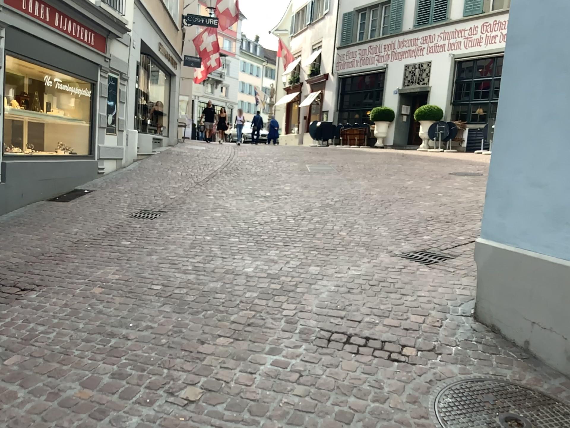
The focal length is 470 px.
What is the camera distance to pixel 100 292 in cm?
365

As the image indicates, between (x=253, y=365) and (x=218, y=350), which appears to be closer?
(x=253, y=365)

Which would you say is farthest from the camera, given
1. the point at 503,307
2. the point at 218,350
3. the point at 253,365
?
the point at 503,307

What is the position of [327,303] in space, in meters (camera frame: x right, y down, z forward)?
(0.34, 0.64, 3.39)

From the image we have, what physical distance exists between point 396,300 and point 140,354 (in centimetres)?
182

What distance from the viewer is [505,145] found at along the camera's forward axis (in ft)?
9.80

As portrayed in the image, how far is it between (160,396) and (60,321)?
4.04 ft

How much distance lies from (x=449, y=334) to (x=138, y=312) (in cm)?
206

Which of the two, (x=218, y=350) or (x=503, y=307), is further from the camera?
(x=503, y=307)

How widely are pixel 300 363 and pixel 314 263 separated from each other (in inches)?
70.6

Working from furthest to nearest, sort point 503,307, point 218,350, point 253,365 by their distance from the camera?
point 503,307 → point 218,350 → point 253,365

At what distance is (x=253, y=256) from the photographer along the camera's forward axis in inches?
179

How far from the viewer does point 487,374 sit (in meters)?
2.53

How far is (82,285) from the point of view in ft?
12.5

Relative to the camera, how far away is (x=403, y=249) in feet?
15.8

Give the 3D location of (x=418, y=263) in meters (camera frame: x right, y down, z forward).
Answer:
(1.28, 0.45, 4.38)

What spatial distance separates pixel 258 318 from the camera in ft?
10.3

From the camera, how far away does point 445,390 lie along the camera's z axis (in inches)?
93.7

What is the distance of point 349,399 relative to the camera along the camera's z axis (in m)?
2.28

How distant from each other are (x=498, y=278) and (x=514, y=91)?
1.17m

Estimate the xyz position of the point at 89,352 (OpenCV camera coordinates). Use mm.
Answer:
(-1092, 787, 2707)

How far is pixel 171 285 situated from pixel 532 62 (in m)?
2.94
